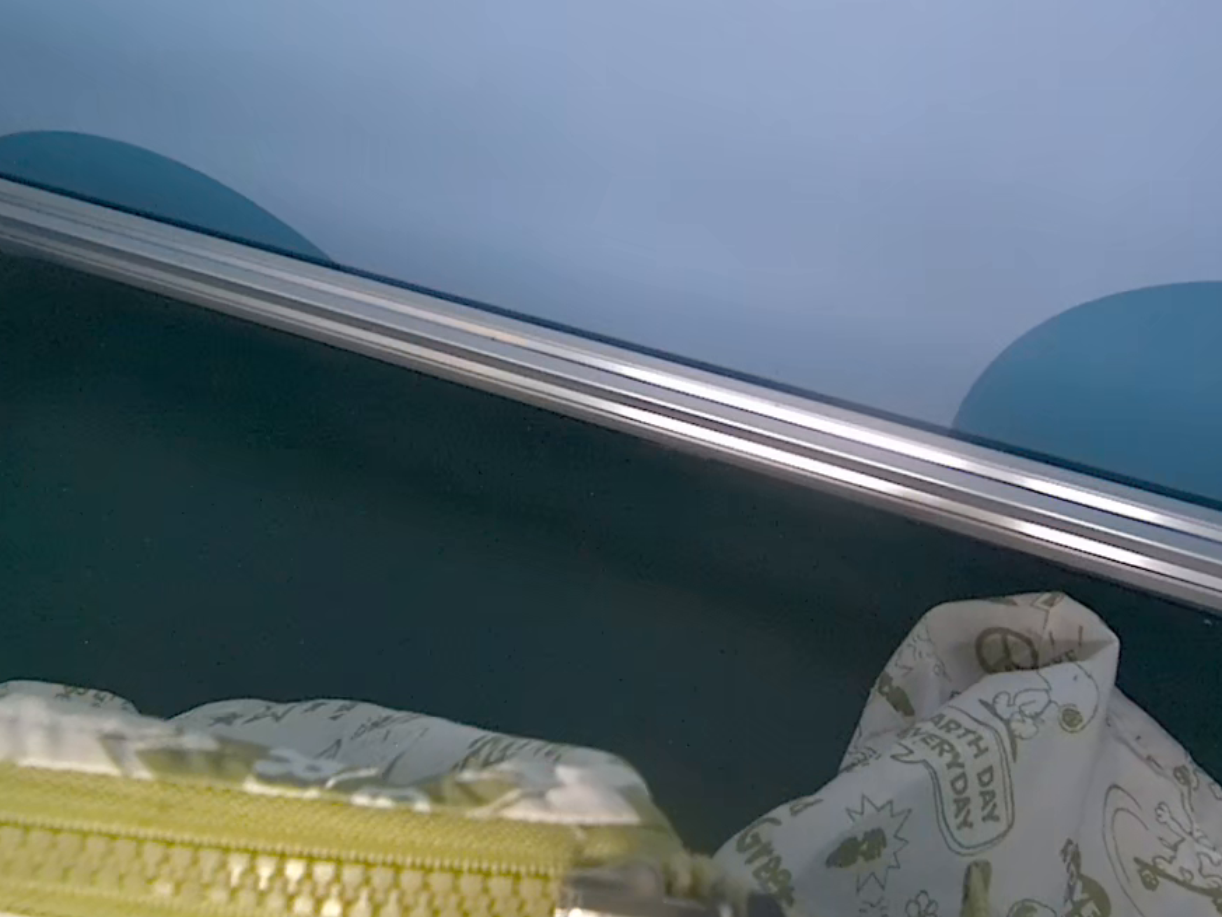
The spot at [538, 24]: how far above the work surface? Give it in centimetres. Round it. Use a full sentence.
Relative to the work surface, the height of the spot at [538, 24] is 24 cm.
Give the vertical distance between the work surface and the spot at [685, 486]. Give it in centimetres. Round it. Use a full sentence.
Relative to the work surface, the height of the spot at [685, 486] is 0 cm.
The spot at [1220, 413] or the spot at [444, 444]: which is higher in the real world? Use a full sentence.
Of the spot at [1220, 413] and the spot at [444, 444], the spot at [1220, 413] is higher.
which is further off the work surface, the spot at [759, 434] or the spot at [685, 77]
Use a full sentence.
The one that's higher is the spot at [685, 77].
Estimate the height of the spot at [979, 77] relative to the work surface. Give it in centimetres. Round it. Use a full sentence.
The spot at [979, 77] is 25 cm above the work surface.
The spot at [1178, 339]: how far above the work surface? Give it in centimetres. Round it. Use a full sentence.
Relative to the work surface, the height of the spot at [1178, 339] is 15 cm.
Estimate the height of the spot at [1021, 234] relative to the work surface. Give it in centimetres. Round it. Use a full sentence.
Relative to the work surface, the height of the spot at [1021, 234] is 19 cm.
